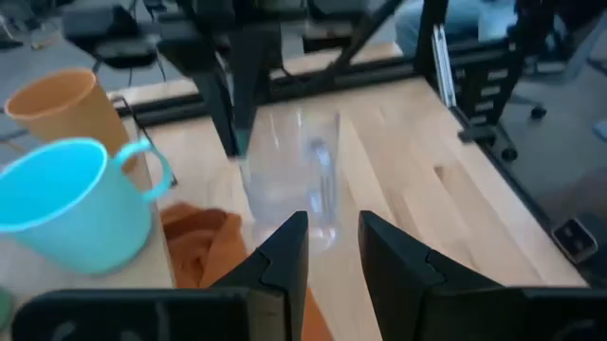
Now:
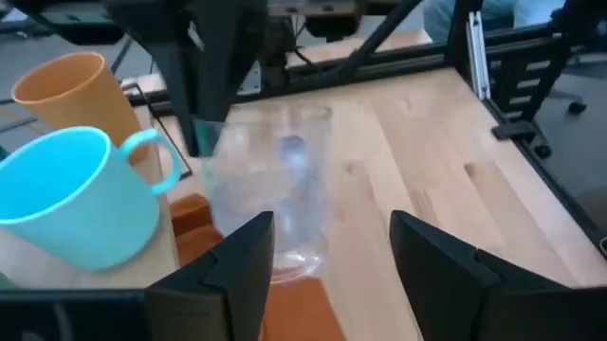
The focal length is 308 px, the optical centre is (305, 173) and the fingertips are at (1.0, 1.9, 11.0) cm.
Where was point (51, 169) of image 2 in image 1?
[48, 179]
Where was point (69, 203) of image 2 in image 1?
[71, 209]
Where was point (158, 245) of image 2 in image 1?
[151, 249]
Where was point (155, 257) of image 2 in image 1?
[148, 260]
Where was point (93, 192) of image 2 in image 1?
[92, 199]
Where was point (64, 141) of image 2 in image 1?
[60, 152]
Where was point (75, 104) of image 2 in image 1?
[69, 117]
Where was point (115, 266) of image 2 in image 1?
[110, 269]
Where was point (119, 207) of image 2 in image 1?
[116, 213]
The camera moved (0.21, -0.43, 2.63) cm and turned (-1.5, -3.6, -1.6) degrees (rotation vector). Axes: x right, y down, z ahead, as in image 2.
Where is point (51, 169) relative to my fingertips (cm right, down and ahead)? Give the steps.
In image 1: (48, 179)
Lens distortion: small
Corrected for the turn = (48, 179) rotated by (1.5, 3.6, 1.6) degrees = (79, 164)
Disparity in x = 79 - 51 = 28 px
Pixels from centre = 79 - 305 = -226 px
Depth = (focal length * move right - pixels from centre * move ahead) / disparity = (308 * 0.21 - (-226) * 2.63) / 28 = (64.68 - (-594.38)) / 28 = 659.06 / 28 = 23.5 cm
Right of the camera: about -19.7 cm
Down from the camera: about -0.3 cm
Offset = (right, down, depth) - fingertips = (-19.7, -0.3, 23.5) - (1.0, 1.9, 11.0) = (-20.7, -2.2, 12.5) cm
Between the fingers? no
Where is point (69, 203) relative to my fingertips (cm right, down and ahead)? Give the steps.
In image 1: (71, 209)
Lens distortion: small
Corrected for the turn = (71, 209) rotated by (1.5, 3.6, 1.6) degrees = (100, 193)
Disparity in x = 100 - 69 = 31 px
Pixels from centre = 100 - 305 = -205 px
Depth = (focal length * move right - pixels from centre * move ahead) / disparity = (308 * 0.21 - (-205) * 2.63) / 31 = (64.68 - (-539.15)) / 31 = 603.83 / 31 = 19.5 cm
Right of the camera: about -15.1 cm
Down from the camera: about 1.9 cm
Offset = (right, down, depth) - fingertips = (-15.1, 1.9, 19.5) - (1.0, 1.9, 11.0) = (-16.1, 0.0, 8.5) cm
Between the fingers? no
